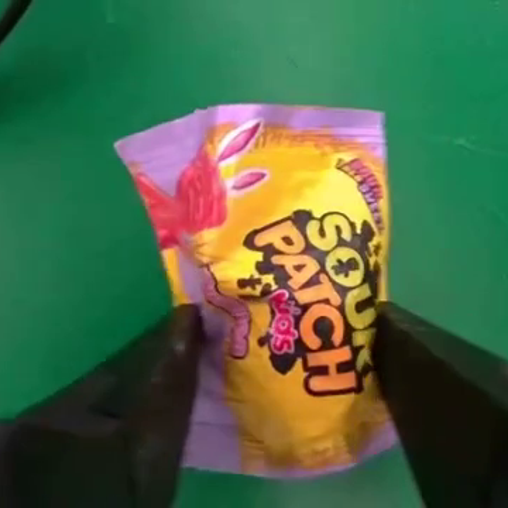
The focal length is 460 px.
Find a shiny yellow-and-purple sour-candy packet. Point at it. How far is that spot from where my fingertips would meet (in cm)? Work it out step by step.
Where the fingertips would meet: pixel (283, 329), depth ≈ 10.9 cm
Shiny yellow-and-purple sour-candy packet: pixel (278, 282), depth ≈ 9.0 cm
Ahead = object depth − fingertip depth = 9.0 − 10.9 = -1.9 cm
Right of the fingertips ≈ -0.3 cm
Down from the fingertips ≈ -1.2 cm
Total distance = √(ahead² + right² + down²) = √((-1.9)² + (-0.3)² + (-1.2)²) = 2.3 cm
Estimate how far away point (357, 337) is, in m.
0.090
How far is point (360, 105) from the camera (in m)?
0.113
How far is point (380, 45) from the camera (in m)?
0.115
